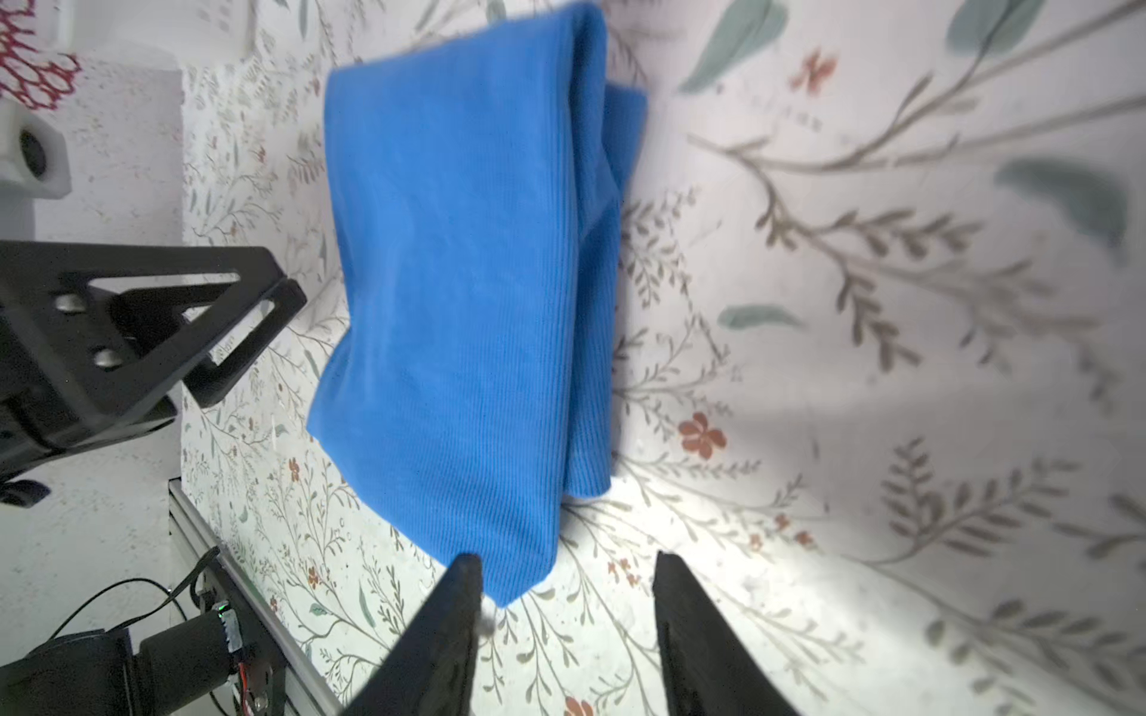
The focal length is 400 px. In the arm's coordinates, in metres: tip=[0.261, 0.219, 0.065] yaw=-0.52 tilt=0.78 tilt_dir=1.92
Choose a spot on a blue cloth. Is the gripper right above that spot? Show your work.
Blue cloth: at (483, 135)
Going straight down, the gripper lands at: (663, 503)
Gap right in the picture: about -0.043 m
Gap up in the picture: about 0.115 m
Picture right, in the arm's axes = (cos(yaw), sin(yaw)) = (cos(-0.52), sin(-0.52)) = (0.868, -0.497)
Picture up, in the arm's axes = (-sin(yaw), cos(yaw)) = (0.497, 0.868)
Move = gap right * picture right + gap up * picture up = -0.043 * (0.868, -0.497) + 0.115 * (0.497, 0.868) = (0.020, 0.121) m
Target = tip + move = (0.261, 0.219) + (0.020, 0.121) = (0.281, 0.340) m
Distance to move = sqrt(0.020^2 + 0.121^2) = 0.123 m
Lined up (within 0.02 m)? 0.123 >= 0.02, so no
